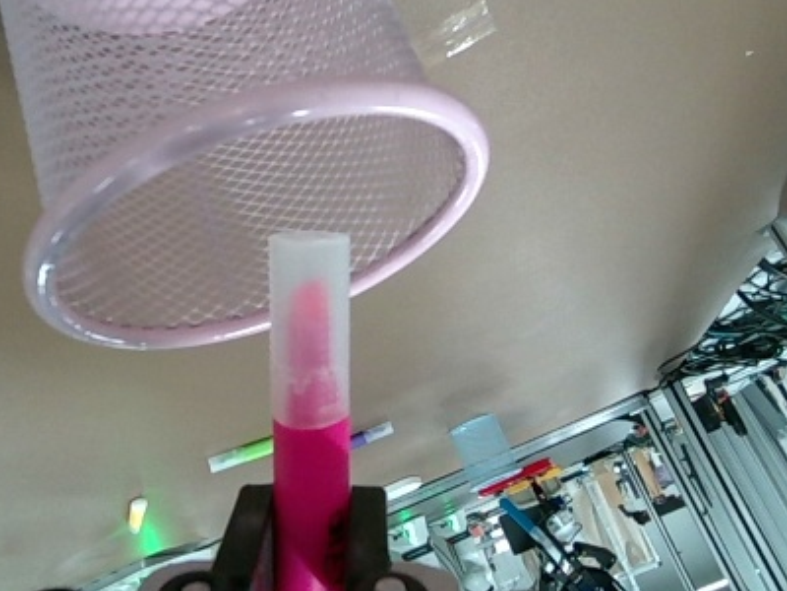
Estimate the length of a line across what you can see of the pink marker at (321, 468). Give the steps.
Actual size: about 1.4 cm
Edge pixels: (274, 468), (349, 468)
Apparent size = 349 - 274 = 75 px
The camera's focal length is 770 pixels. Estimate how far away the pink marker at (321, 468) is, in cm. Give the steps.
Distance from the camera = focal length * actual size / apparent size = 770 * 1.4 / 75 = 14.4 cm
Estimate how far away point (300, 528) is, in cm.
14.5
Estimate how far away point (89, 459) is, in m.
0.596
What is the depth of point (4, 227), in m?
0.282
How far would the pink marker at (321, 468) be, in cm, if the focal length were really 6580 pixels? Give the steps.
Distance from the camera = focal length * actual size / apparent size = 6580 * 1.4 / 75 = 122.8 cm
